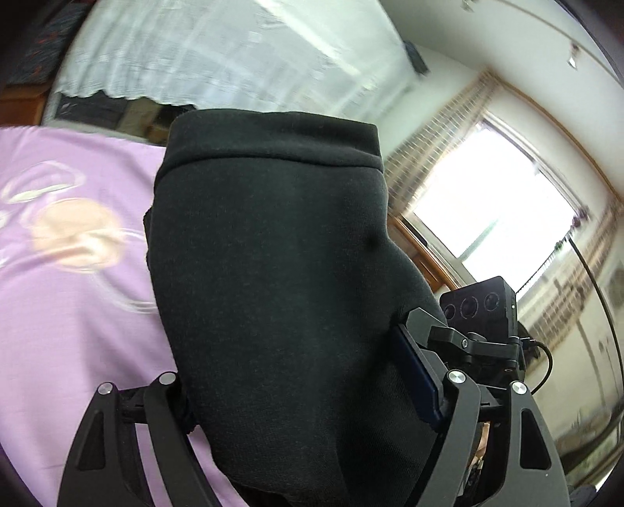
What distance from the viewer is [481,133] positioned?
1246mm

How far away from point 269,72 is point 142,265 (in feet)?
3.72

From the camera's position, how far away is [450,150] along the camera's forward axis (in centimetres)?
124.6

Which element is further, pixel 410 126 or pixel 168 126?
pixel 410 126

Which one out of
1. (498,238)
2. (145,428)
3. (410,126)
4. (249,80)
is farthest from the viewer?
(410,126)

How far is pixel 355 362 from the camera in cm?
9.6

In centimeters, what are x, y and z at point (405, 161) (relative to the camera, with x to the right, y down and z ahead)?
(60.5, -67.5, 138.7)

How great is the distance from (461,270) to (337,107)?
4.368 feet

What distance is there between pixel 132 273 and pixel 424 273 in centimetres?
97.1

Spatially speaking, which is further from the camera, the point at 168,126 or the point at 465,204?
the point at 465,204

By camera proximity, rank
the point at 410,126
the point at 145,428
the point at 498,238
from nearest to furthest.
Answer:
1. the point at 145,428
2. the point at 498,238
3. the point at 410,126

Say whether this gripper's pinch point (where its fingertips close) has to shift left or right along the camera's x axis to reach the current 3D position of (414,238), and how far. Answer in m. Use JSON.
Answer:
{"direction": "right", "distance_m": 0.427}

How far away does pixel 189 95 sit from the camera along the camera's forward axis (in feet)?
2.51

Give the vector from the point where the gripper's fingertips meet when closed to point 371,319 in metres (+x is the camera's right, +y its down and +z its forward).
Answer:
(0.027, -0.009, -0.025)

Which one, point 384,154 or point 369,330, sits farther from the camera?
point 384,154

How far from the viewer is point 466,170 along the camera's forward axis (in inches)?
54.03

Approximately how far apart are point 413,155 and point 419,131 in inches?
8.03

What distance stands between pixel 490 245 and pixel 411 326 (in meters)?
1.66

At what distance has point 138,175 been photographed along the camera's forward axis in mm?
359

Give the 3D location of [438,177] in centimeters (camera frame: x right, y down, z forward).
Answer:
(91.8, -64.1, 150.5)

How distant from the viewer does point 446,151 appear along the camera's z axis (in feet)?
4.08

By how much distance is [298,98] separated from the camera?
3.580 feet

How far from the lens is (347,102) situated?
125.3 centimetres

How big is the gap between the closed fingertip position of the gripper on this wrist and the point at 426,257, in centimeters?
91.8

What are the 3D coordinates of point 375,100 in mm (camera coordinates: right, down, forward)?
(433, -1132, 1335)

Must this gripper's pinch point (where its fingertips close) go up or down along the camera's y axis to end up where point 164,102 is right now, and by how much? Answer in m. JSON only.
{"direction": "up", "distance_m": 0.743}

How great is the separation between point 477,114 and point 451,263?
1.08 metres
